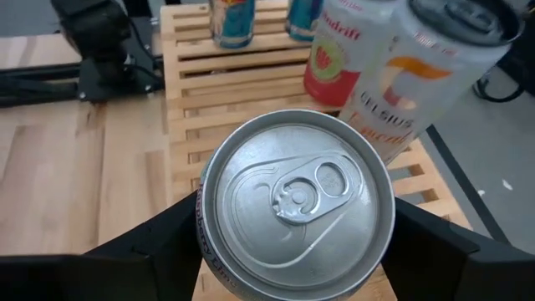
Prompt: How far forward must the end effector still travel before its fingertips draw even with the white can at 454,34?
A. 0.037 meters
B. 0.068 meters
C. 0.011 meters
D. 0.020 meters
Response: A

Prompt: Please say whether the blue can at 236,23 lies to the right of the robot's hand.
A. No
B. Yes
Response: A

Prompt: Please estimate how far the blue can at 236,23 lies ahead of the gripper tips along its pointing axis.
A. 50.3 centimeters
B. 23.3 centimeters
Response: B

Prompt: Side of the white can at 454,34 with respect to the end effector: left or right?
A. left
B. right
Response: B

